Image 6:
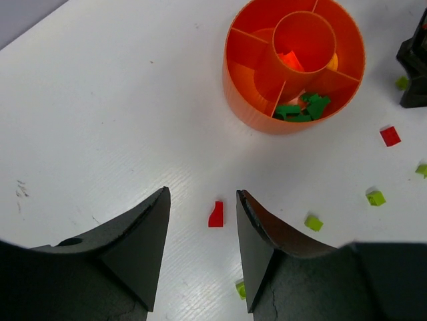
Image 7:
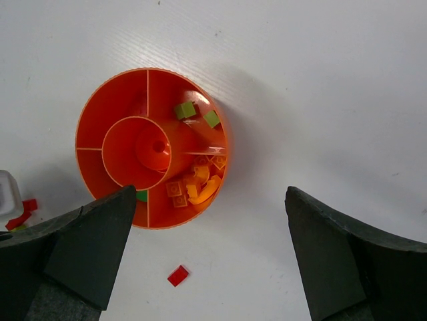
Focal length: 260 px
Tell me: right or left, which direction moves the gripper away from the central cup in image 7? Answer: right
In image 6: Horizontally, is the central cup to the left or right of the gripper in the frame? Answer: right
